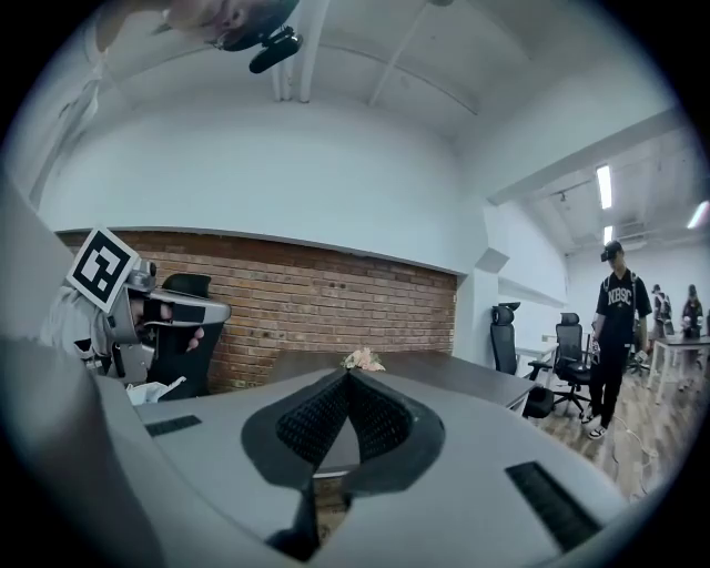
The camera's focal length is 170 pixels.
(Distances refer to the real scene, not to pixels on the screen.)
- pixel <409, 307> → pixel <232, 321> length: 1.216 meters.
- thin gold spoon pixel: Thin gold spoon not found.
- pixel of the table: <444, 372>
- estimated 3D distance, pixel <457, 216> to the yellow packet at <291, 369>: No yellow packet in this image.
